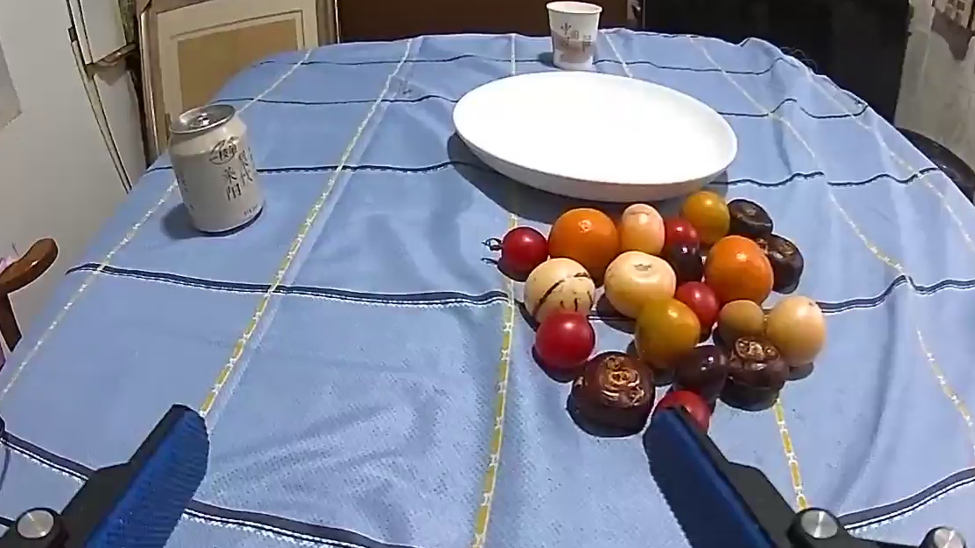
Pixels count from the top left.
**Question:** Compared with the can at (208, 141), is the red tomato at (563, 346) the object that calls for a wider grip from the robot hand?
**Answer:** No.

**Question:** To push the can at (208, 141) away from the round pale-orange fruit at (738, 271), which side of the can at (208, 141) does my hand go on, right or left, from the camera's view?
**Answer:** Right.

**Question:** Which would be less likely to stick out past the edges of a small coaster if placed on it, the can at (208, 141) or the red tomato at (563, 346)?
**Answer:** The red tomato.

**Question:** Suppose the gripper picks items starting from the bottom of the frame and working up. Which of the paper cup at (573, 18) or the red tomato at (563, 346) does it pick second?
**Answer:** The paper cup.

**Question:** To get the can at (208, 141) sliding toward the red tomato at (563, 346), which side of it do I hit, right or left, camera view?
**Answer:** Left.

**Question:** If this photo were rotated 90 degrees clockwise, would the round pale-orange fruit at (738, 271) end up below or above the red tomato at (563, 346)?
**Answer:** Below.

